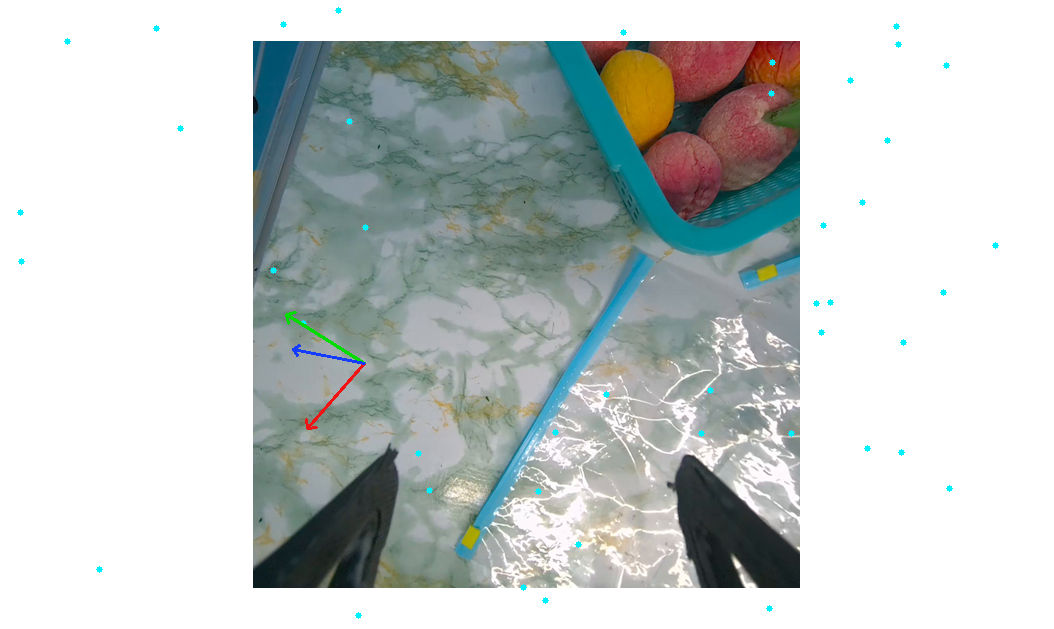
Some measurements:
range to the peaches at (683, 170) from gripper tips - 201 mm.
